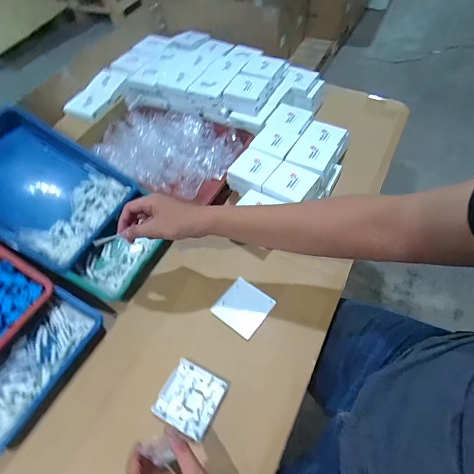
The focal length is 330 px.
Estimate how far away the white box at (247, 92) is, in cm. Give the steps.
Edges: (224, 89), (267, 99)
Actual size ≈ 10.8 cm
Size in pixels = sqrt((267 - 224)^2 + (99 - 89)^2) = 44 px
Depth = focal length * actual size / size in pixels = 330 * 10.8 / 44 = 81.0 cm
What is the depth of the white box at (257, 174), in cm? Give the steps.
Edges: (268, 154), (240, 195)
Actual size ≈ 10.6 cm
Size in pixels = sqrt((268 - 240)^2 + (195 - 154)^2) = 50 px
Depth = focal length * actual size / size in pixels = 330 * 10.6 / 50 = 70.0 cm
